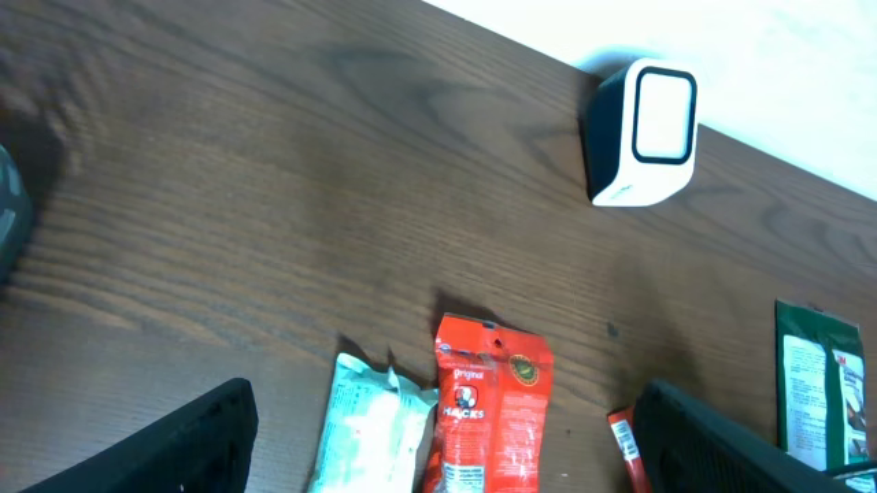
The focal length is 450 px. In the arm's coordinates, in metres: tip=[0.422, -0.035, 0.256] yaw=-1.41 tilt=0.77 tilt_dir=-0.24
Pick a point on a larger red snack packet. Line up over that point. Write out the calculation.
Larger red snack packet: pixel (495, 358)
Where the gripper would land: (316, 369)
Offset right in the image ≈ 0.133 m
Offset up in the image ≈ 0.010 m
Image right, in the arm's axes = (cos(yaw), sin(yaw)) = (cos(-1.41), sin(-1.41)) = (0.160, -0.987)
Image up, in the arm's axes = (-sin(yaw), cos(yaw)) = (0.987, 0.160)
Move = offset right × image right + offset up × image up = 0.133 × (0.160, -0.987) + 0.010 × (0.987, 0.160) = (0.031, -0.130) m
New position = tip + move = (0.422, -0.035) + (0.031, -0.130) = (0.453, -0.165) m
Distance to move = √(0.031² + (-0.130)²) = 0.134 m
Lined up before the move (within 0.02 m)? 0.134 ≥ 0.02, so no
